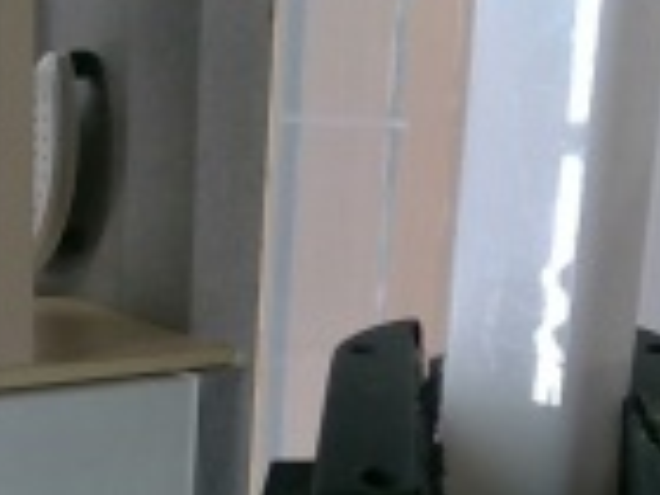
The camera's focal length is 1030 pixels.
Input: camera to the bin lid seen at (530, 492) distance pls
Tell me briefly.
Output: Approximately 8.9 centimeters.
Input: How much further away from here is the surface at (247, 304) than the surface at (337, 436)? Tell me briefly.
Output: I'd say 149.9 centimeters.
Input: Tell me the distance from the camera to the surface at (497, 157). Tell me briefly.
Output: Looks like 9.1 centimeters.
